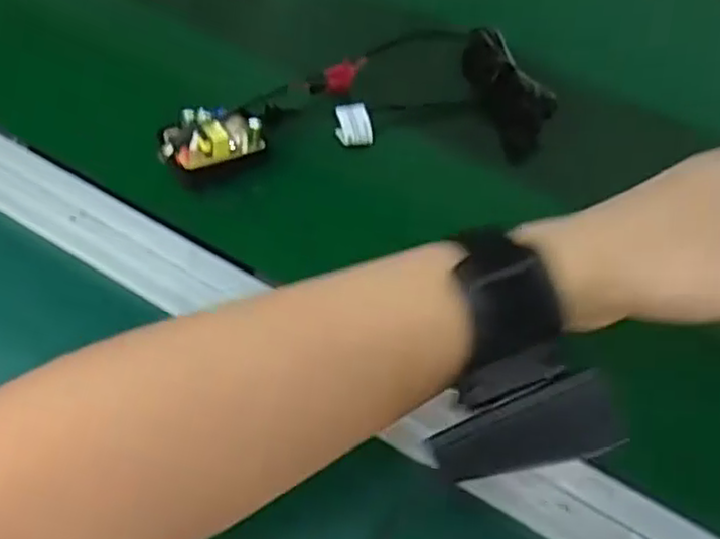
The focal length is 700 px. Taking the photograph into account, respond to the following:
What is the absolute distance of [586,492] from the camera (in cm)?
32.9

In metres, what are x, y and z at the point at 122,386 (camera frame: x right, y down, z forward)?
(-0.070, 0.035, 0.207)

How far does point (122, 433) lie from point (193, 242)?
0.208 metres

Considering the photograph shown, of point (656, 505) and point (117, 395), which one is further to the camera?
point (656, 505)

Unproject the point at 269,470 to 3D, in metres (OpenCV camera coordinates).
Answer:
(-0.032, 0.070, 0.244)

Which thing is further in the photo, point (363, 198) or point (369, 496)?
point (363, 198)

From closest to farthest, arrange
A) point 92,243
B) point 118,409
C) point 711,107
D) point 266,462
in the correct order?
point 118,409 < point 266,462 < point 92,243 < point 711,107

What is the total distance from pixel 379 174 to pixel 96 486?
29.3cm

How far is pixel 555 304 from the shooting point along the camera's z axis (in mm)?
242

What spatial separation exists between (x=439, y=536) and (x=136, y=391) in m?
0.180

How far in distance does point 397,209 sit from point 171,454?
0.270m

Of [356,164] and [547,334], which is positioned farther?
[356,164]

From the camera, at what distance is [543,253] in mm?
242

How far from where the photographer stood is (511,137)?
45.1 cm

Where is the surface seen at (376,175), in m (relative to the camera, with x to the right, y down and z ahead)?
(0.011, -0.061, 0.454)

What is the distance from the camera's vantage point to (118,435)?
206 millimetres

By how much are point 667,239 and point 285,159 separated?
0.257 metres

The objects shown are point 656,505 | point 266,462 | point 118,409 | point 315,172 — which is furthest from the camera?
point 315,172

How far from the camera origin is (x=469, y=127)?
481 mm

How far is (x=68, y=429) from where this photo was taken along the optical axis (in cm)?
19.6

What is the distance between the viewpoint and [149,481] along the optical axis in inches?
8.53

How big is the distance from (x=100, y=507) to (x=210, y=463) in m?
0.037

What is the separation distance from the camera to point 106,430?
7.98 inches
